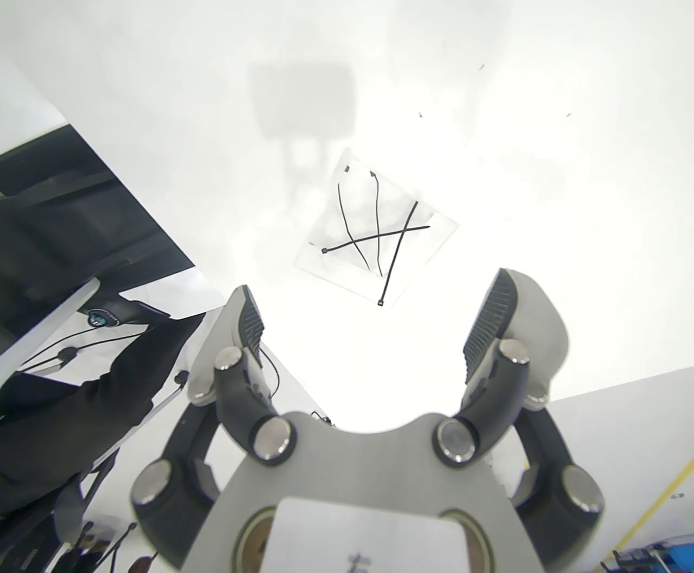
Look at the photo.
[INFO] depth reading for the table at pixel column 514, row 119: 18.0 cm
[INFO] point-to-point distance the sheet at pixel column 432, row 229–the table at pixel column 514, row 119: 10.0 cm
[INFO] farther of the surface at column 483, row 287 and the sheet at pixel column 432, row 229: the surface at column 483, row 287
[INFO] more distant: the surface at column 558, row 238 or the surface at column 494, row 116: the surface at column 558, row 238
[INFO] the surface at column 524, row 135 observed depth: 18.6 cm
